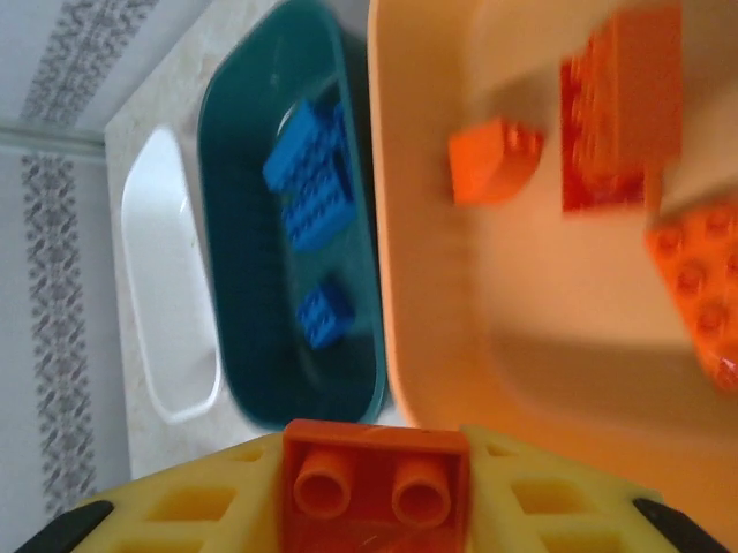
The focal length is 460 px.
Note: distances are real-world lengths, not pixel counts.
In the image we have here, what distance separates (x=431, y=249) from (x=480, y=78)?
0.306ft

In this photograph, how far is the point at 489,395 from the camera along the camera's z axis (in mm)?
222

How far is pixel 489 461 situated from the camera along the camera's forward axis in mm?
75

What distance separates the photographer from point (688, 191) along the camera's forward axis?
172mm

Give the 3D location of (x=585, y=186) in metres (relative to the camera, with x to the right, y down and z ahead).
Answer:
(0.084, -0.037, 0.175)

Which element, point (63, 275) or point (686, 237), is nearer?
point (686, 237)

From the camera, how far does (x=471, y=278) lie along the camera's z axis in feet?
0.77

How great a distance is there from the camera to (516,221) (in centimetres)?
22.3

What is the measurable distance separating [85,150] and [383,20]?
2.426 feet

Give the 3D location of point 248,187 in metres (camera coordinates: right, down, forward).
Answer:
(-0.093, -0.073, 0.349)

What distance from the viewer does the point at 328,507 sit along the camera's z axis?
3.05 inches

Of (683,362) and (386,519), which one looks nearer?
(386,519)

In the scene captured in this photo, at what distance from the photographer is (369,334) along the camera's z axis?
302 mm

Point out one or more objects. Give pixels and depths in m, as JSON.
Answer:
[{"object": "small orange brick", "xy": [375, 472], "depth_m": 0.079}]

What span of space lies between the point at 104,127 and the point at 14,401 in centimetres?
44.6

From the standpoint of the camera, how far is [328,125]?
290mm

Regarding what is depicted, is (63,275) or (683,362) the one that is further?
(63,275)

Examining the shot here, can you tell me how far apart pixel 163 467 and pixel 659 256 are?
2.094ft
